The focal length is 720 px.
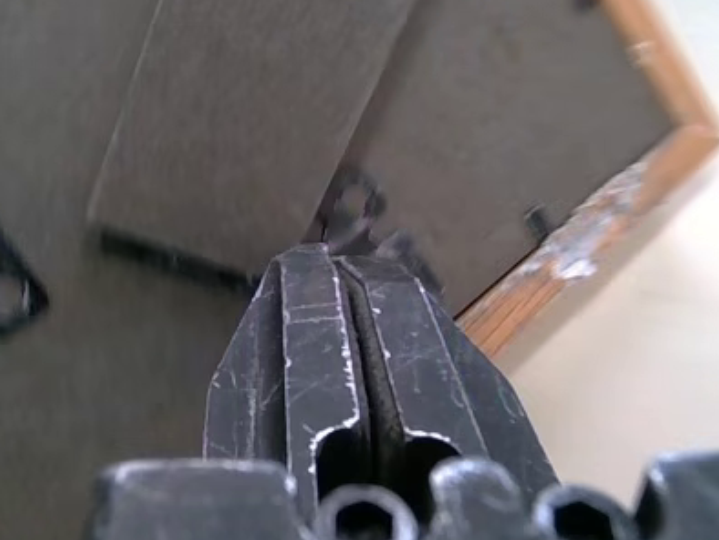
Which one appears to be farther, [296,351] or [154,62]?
[154,62]

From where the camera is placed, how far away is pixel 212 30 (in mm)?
125

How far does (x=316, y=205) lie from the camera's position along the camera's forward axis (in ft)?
0.436

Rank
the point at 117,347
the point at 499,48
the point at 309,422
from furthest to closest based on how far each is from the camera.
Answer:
1. the point at 499,48
2. the point at 117,347
3. the point at 309,422

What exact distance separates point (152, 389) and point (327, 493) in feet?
0.213

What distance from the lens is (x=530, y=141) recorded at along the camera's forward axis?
171mm

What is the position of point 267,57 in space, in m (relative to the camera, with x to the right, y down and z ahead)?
(-0.017, -0.038, 0.128)

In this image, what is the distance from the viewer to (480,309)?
0.161 metres

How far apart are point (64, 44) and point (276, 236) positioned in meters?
0.050

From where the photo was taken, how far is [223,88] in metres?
0.125

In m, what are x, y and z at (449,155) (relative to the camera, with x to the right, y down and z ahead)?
(0.019, -0.024, 0.155)

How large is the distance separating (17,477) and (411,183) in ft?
0.301

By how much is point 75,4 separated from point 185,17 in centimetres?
1.9

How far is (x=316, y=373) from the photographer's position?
7.0 centimetres

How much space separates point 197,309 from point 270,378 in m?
0.055

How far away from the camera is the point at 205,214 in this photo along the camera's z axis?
0.408 feet

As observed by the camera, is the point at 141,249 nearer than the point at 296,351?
No

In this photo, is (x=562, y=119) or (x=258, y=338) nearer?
(x=258, y=338)

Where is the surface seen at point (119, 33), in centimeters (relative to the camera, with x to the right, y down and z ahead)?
(-4.2, -4.1, 12.1)

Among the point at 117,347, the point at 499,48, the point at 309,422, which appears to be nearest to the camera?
the point at 309,422

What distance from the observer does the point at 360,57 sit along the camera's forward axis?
0.447 ft

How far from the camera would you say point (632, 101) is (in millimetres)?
196
